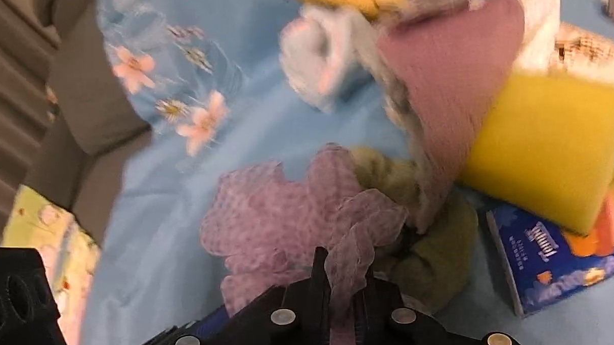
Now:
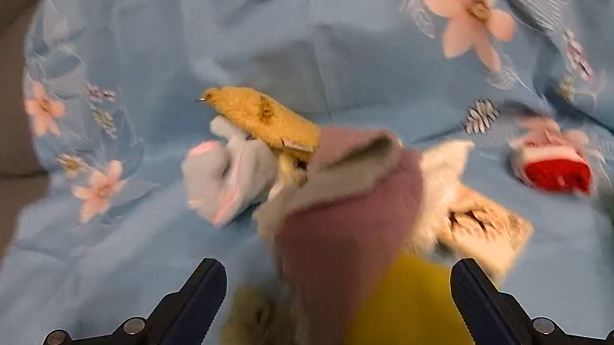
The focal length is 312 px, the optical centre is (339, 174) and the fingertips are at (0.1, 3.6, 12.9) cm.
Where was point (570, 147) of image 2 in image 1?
out of view
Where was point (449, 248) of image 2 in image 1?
[562, 77]
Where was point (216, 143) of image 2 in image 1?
[309, 23]
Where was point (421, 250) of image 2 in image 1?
[533, 74]
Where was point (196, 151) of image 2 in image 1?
[291, 34]
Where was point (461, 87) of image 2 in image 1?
out of view
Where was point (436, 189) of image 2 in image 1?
[537, 19]
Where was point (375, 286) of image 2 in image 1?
[495, 93]
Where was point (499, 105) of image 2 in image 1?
out of view
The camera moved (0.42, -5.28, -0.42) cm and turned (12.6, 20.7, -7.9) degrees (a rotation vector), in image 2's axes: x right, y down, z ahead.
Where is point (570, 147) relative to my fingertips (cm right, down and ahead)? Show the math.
Same point in image 1: out of view, so can't triangulate
Depth by eye ≈ 21.2 cm
Right of the camera ≈ 19.7 cm
Down from the camera ≈ -2.3 cm
From the fingertips = (right, down, depth) − fingertips = (19.7, -2.3, 21.2) − (0.1, 3.6, 12.9) = (19.6, -5.9, 8.3) cm
Would closing now pinch that exact spot? no
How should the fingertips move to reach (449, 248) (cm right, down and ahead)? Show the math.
Same point in image 1: (562, 77)
Lens distortion: too large to triangulate
Depth by eye ≈ 19.3 cm
Right of the camera ≈ 7.3 cm
Down from the camera ≈ 4.9 cm
From the fingertips = (right, down, depth) − fingertips = (7.3, 4.9, 19.3) − (0.1, 3.6, 12.9) = (7.2, 1.3, 6.4) cm
Would closing now pinch that exact spot? no
